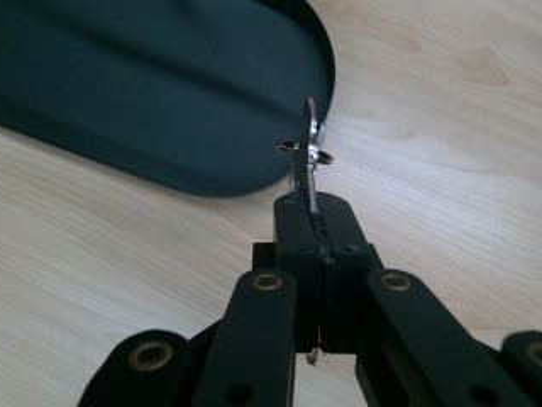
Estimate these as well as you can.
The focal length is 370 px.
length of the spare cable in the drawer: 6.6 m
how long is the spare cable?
6.6 m
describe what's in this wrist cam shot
A black gripper is holding a small shiny metal object near a dark, round-cornered tray on a light wood-grain surface.
From where this photo was taken, how far away is point [376, 121]?
Around 26.0 centimeters
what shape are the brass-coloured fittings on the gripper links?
Round, like rings
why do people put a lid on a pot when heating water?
The lid traps heat, so the water boils sooner.
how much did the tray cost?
I can't tell the price from a photo.
